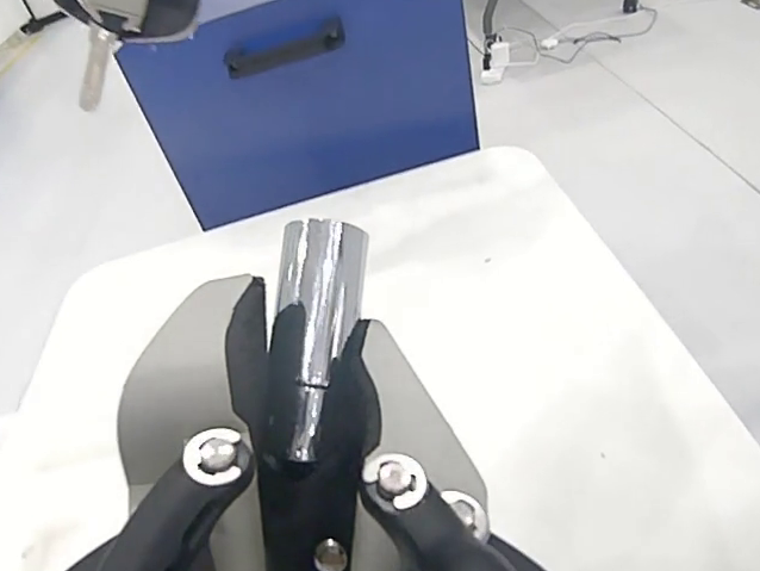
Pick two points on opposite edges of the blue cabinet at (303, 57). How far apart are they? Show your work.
Real size ≈ 39.7 cm
Endpoints: (142, 109), (463, 7)
Size in the image = √((463 − 142)² + (109 − 7)²) = 337 px
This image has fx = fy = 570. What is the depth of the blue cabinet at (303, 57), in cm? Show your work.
Distance = focal length × real size ÷ size in the image = 570 × 39.7 ÷ 337 = 67.1 cm
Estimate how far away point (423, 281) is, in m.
0.547
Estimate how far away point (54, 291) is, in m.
1.967
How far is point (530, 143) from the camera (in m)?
1.802
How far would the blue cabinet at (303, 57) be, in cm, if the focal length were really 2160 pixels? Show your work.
Distance = focal length × real size ÷ size in the image = 2160 × 39.7 ÷ 337 = 254.5 cm
